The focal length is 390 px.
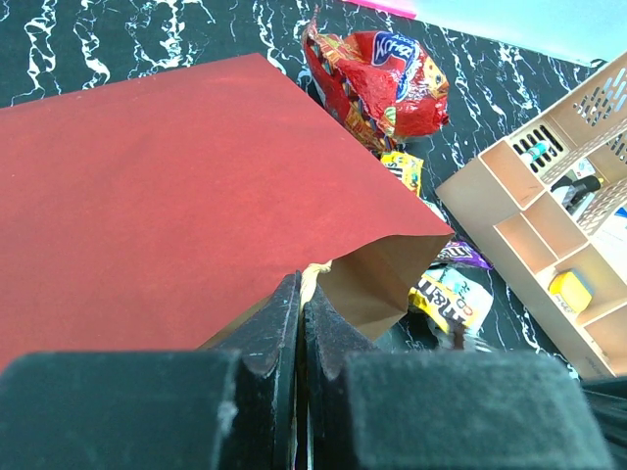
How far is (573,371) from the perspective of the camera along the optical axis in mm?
482

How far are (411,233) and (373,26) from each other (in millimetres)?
552

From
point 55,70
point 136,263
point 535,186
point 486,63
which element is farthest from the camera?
point 486,63

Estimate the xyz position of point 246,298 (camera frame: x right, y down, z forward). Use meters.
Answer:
(-0.025, 0.026, 0.163)

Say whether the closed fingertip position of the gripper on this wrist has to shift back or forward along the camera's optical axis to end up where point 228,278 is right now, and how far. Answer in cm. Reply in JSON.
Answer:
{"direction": "forward", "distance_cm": 2.2}

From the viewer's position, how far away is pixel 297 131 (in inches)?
10.53

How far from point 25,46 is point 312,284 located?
476 mm

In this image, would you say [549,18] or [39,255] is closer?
[39,255]

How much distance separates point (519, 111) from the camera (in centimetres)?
66.7

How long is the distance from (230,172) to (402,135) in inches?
13.06

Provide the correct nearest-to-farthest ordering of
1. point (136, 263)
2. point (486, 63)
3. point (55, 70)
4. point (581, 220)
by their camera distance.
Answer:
point (136, 263) < point (55, 70) < point (581, 220) < point (486, 63)

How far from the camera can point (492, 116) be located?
2.084 ft

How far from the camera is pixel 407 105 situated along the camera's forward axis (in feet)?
1.50

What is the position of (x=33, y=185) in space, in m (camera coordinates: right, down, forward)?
(-0.163, -0.031, 0.227)

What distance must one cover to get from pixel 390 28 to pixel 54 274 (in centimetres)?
64.1

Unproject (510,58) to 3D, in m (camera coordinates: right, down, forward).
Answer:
(0.390, -0.342, 0.723)

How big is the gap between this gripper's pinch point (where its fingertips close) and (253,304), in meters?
0.03

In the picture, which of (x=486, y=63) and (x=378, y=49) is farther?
(x=486, y=63)

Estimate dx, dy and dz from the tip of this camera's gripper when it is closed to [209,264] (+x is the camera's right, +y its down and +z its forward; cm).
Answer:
(-4.3, -0.6, 2.9)

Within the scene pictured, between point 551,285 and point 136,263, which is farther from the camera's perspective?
point 551,285

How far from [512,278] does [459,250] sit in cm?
10.3

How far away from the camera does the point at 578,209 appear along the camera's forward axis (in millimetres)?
552

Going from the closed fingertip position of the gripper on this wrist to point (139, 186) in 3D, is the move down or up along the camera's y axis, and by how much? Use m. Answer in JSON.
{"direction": "up", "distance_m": 0.048}

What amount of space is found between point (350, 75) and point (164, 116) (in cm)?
23.0

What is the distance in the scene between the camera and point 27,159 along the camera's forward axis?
0.24 meters

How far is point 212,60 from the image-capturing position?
1.614 feet

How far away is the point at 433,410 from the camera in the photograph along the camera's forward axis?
30 millimetres
